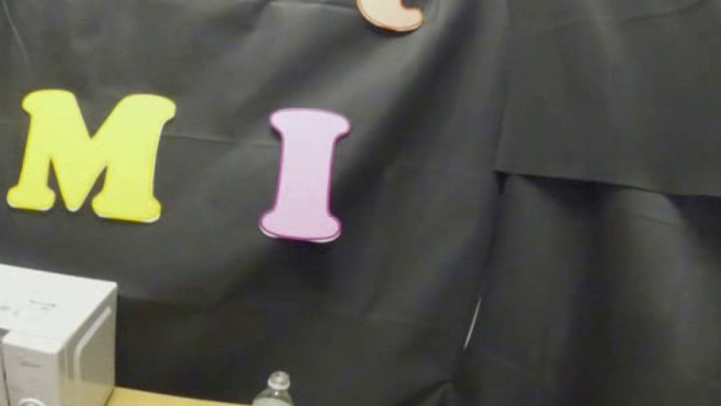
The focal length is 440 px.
Input: Which has more distance from the camera: point (x=492, y=196) or point (x=107, y=368)?
Output: point (x=492, y=196)
Input: How far off is point (x=262, y=336) from whoever took this picture?
Output: 88 centimetres
Input: does point (x=481, y=14) sit further than 200 centimetres away from the lens
Output: no
